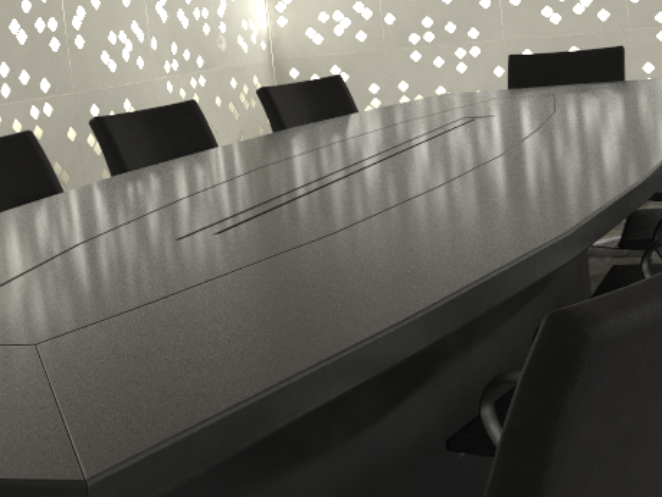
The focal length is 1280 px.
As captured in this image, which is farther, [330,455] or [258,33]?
[258,33]

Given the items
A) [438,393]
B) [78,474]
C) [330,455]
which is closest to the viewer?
[78,474]

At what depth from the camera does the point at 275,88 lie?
398cm

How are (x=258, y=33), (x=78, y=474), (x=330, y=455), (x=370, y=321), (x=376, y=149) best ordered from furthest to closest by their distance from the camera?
1. (x=258, y=33)
2. (x=376, y=149)
3. (x=330, y=455)
4. (x=370, y=321)
5. (x=78, y=474)

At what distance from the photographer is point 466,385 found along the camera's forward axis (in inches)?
81.9

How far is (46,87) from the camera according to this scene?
4.70 meters

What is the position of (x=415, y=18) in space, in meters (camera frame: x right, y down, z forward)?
(0.40, -1.11, 6.07)

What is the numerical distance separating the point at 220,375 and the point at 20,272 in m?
0.69

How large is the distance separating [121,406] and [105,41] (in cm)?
400

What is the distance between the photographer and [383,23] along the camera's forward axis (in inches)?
241

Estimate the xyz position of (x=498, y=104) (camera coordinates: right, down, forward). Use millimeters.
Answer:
(480, -411, 3619)

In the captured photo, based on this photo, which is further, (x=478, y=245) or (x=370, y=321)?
(x=478, y=245)

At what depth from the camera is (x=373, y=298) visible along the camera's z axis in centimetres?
138

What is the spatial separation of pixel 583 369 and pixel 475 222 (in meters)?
0.94

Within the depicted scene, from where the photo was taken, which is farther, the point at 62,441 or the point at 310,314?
the point at 310,314

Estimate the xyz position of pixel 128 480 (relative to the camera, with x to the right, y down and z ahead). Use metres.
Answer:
(-0.14, 0.17, 0.96)

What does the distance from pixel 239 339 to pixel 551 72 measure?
3.31 metres

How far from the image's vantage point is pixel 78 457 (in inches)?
38.6

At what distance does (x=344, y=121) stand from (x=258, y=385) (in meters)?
2.51

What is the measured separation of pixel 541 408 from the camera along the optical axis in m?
0.85

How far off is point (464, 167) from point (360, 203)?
1.20 feet

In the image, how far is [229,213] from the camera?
2.09m

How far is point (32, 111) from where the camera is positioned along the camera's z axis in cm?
461
